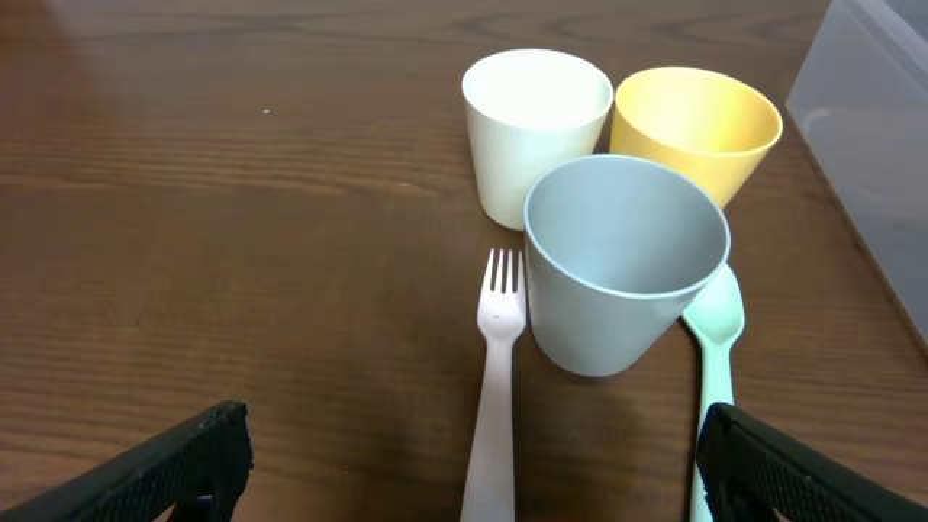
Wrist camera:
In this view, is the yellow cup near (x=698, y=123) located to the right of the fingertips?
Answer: yep
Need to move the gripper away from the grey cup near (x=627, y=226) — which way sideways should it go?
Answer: left
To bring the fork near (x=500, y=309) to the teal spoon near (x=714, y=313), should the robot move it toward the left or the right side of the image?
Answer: right
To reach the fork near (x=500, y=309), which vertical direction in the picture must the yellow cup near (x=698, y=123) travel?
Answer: down
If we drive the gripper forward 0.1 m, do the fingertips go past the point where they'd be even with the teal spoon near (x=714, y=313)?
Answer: nope
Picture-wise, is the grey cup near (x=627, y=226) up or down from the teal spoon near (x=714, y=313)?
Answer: up
